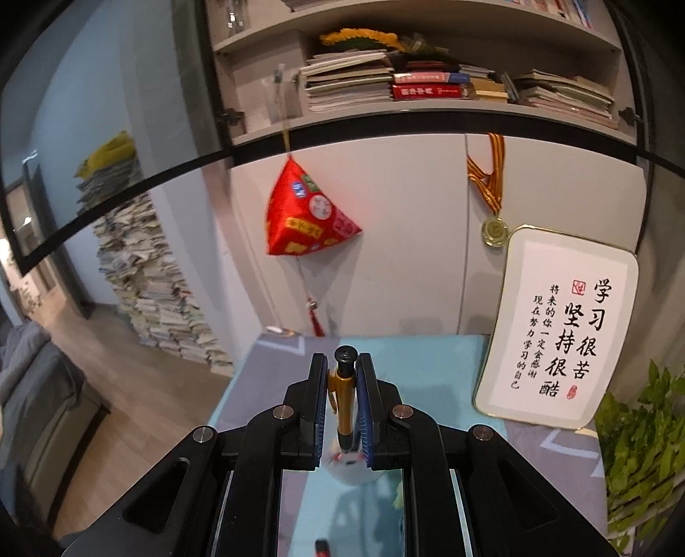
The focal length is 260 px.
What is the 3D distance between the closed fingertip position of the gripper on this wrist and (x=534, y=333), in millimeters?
249

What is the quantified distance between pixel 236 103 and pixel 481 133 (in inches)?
22.15

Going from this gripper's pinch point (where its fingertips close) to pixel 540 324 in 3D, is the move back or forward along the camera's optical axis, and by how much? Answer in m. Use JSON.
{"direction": "forward", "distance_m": 0.107}

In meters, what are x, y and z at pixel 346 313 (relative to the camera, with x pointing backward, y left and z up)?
(-0.708, -0.016, -0.057)

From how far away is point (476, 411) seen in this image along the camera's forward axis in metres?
0.295

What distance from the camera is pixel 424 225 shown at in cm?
51.2

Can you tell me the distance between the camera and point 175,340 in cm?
115.2

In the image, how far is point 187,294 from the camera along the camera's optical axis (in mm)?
899

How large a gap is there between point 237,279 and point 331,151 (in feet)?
1.275

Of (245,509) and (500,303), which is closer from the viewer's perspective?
(245,509)

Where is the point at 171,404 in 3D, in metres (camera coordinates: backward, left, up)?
(-0.982, 0.800, -0.531)

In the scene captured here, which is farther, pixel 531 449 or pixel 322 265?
pixel 322 265

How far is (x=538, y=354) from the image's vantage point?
0.241 metres

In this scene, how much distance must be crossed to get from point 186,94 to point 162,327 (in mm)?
1127

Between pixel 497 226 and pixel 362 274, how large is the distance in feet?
1.070

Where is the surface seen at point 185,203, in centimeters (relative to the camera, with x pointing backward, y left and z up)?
(-53.6, 37.6, 21.6)

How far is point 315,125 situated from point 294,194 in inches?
6.54

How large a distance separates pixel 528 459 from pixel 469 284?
423mm

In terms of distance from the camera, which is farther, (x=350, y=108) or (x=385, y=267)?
(x=385, y=267)

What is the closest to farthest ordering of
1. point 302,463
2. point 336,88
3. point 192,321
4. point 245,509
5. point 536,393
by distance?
point 245,509
point 302,463
point 536,393
point 336,88
point 192,321

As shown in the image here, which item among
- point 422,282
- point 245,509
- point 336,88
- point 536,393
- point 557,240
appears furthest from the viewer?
point 422,282

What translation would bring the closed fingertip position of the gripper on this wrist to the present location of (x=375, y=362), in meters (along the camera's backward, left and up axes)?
(-0.275, -0.054, -0.074)

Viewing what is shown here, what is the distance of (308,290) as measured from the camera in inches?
27.19

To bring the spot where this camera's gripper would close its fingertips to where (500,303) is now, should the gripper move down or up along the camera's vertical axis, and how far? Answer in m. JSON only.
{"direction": "up", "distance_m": 0.024}

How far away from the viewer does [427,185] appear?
46.1cm

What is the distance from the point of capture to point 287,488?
0.256m

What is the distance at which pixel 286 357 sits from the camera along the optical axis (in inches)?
17.51
